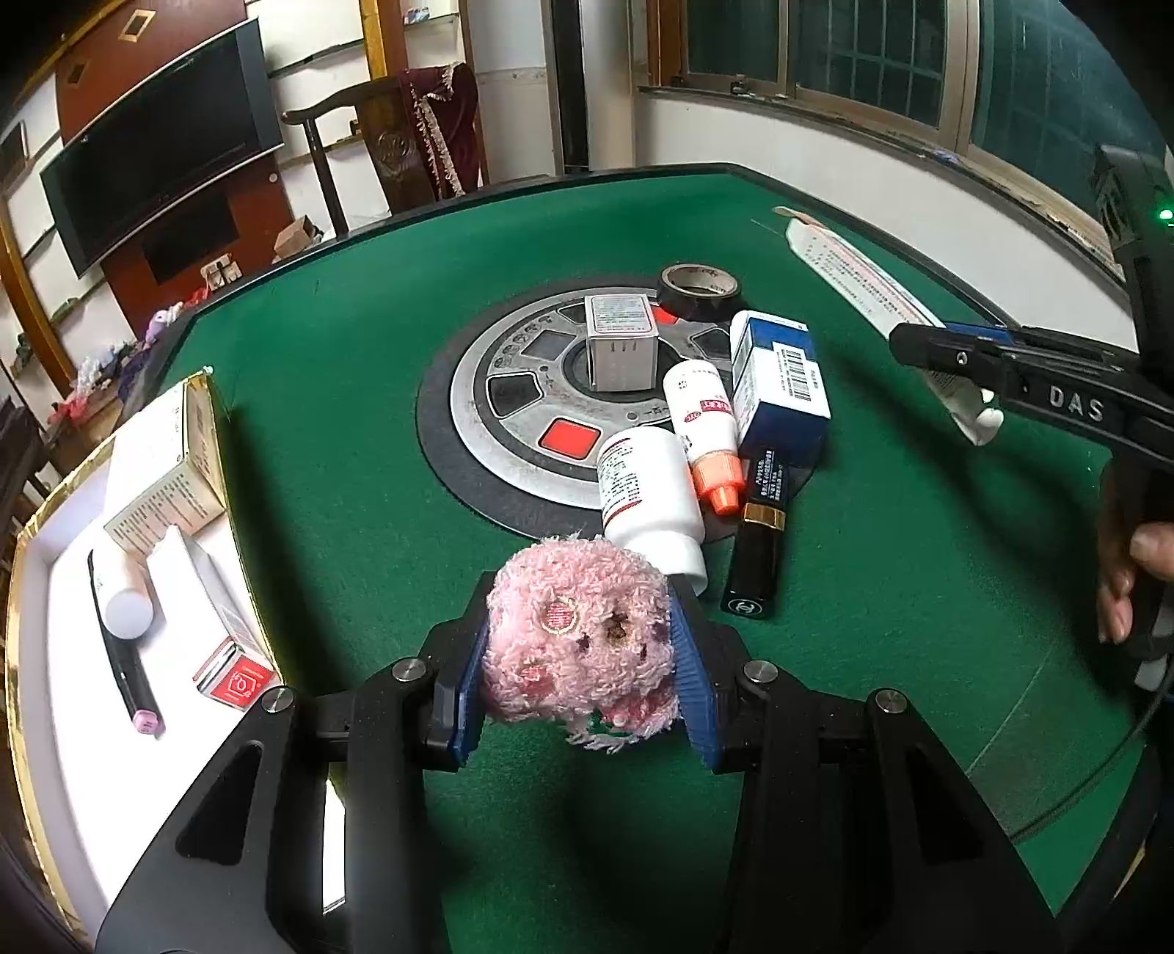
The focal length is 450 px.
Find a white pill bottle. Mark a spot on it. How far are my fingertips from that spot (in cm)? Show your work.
Where the fingertips would meet: pixel (580, 599), depth ~ 13.1 cm
White pill bottle: pixel (646, 499), depth ~ 14.7 cm
Forward = object depth - fingertip depth = 14.7 - 13.1 = 1.6 cm
Right of the fingertips ~ 2.1 cm
Down from the fingertips ~ -2.9 cm
Total distance = sqrt(forward**2 + right**2 + down**2) = sqrt(1.6**2 + 2.1**2 + (-2.9)**2) = 3.9 cm
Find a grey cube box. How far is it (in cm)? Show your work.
Pixel: (620, 340)
Edges: (587, 345), (658, 340)
Apparent size = sqrt((658 - 587)**2 + (345 - 340)**2) = 71 px
Real size ~ 3.4 cm
Distance = focal length * real size / apparent size = 450 * 3.4 / 71 = 21.5 cm
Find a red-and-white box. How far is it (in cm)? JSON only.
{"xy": [220, 645], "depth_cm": 12.0}
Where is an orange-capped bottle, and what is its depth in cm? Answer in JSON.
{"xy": [709, 434], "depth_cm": 17.9}
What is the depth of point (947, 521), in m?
0.17
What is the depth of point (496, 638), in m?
0.09
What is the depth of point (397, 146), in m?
0.79
